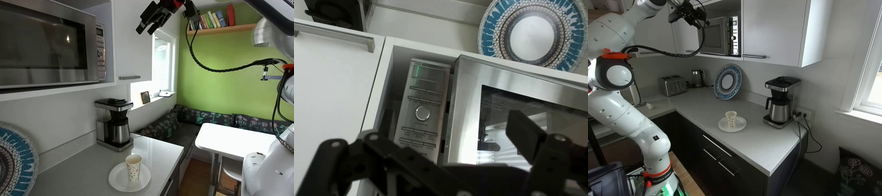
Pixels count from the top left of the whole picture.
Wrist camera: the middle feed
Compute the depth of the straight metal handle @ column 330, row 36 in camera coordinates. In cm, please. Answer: 39.9 cm
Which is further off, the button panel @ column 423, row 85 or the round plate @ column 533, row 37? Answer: the round plate
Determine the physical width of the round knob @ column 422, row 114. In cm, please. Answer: 2.9 cm
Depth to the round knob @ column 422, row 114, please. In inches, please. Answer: 15.5 in
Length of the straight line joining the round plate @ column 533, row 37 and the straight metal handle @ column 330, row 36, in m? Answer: 0.719 m
